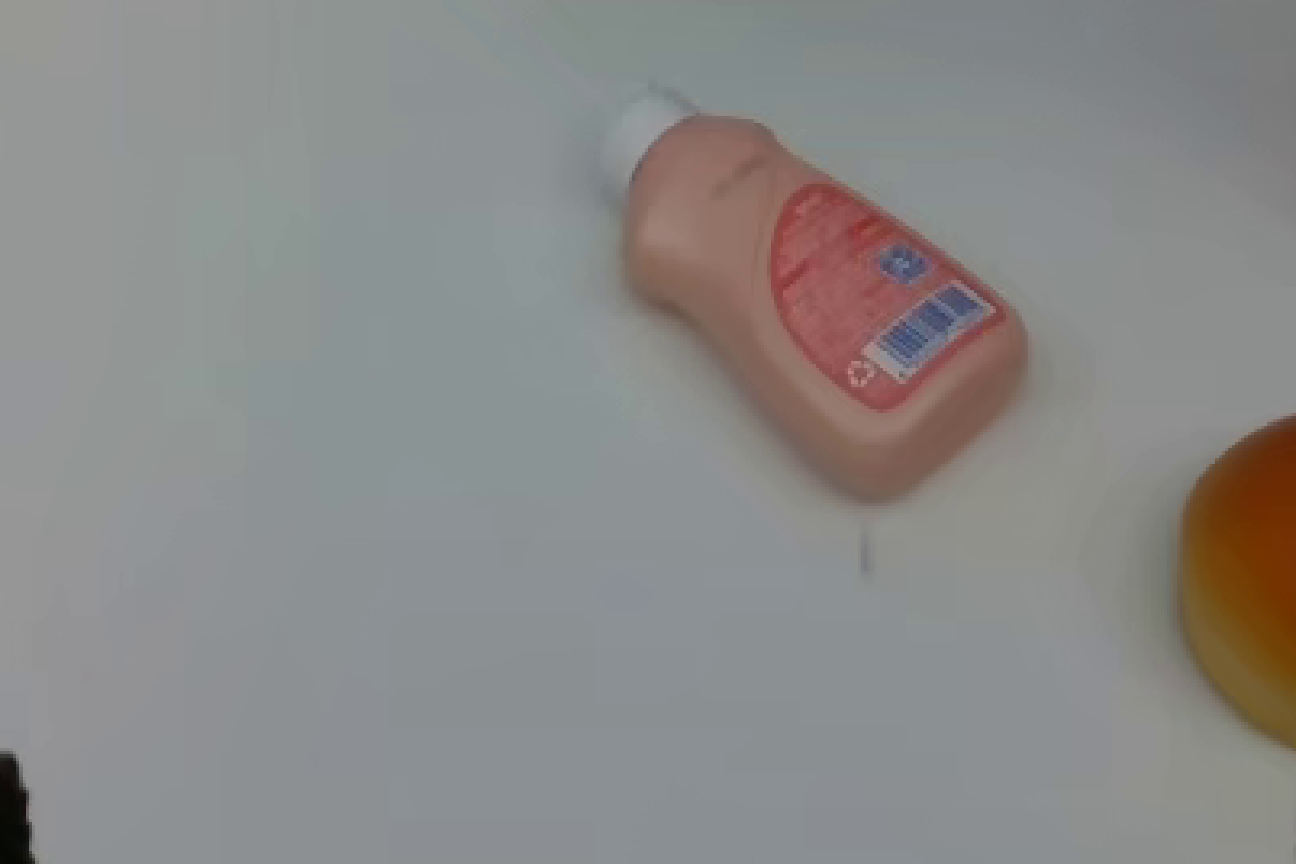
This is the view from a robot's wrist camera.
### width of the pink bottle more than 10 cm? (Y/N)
N.

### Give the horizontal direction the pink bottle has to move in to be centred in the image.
Left.

